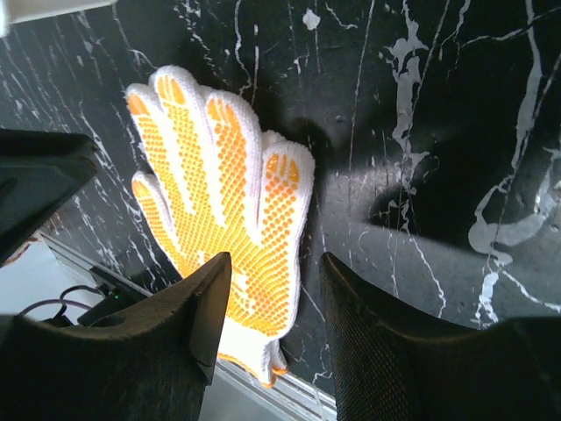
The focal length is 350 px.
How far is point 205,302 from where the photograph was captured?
0.10 meters

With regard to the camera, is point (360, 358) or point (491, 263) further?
point (491, 263)

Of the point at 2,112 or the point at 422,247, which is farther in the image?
the point at 2,112

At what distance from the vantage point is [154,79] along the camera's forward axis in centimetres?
16.8

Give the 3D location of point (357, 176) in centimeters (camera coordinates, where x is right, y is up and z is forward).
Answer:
(3.2, 1.6, 14.5)

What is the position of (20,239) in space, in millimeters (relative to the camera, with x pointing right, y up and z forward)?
(-136, -13, 178)

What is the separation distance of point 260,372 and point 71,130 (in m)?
0.27

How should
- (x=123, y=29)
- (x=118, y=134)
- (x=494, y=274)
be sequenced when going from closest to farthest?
(x=494, y=274)
(x=123, y=29)
(x=118, y=134)

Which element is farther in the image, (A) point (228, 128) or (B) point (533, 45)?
(A) point (228, 128)

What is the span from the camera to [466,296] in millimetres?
143

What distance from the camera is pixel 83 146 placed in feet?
0.68

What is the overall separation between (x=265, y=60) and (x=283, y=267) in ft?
0.34

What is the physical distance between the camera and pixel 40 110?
325 mm

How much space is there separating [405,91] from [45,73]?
0.29m

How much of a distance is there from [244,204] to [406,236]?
0.255 ft

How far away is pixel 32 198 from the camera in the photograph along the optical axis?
0.17 m

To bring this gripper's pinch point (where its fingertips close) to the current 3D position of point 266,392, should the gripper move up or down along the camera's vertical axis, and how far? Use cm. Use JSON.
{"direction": "down", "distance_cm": 16.3}

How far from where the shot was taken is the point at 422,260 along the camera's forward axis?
148mm

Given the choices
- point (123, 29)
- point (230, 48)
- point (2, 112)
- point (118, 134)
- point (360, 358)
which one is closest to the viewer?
point (360, 358)

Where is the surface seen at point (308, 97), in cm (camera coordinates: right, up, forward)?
(1.1, 4.7, 14.0)

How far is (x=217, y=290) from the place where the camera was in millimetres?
124

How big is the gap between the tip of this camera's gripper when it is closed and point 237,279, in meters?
0.09

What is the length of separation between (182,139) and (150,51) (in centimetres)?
5.1

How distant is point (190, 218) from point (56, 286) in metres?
0.63

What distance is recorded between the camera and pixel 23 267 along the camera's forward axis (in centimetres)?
63.9

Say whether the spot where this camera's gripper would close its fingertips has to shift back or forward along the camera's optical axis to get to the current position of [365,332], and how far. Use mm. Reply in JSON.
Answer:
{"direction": "back", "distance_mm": 72}

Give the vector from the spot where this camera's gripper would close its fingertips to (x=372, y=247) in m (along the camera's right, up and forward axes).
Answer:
(0.045, 0.004, 0.011)
